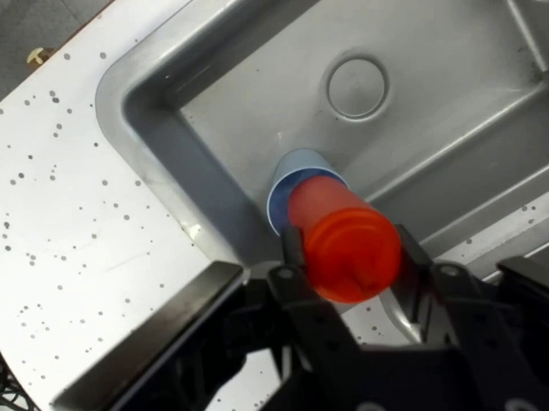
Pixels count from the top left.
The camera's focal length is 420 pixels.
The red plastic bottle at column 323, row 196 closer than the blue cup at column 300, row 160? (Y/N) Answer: Y
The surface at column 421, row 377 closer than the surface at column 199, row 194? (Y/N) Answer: Y
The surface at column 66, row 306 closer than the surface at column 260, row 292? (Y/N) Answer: N
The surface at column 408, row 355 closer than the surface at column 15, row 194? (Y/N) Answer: Y
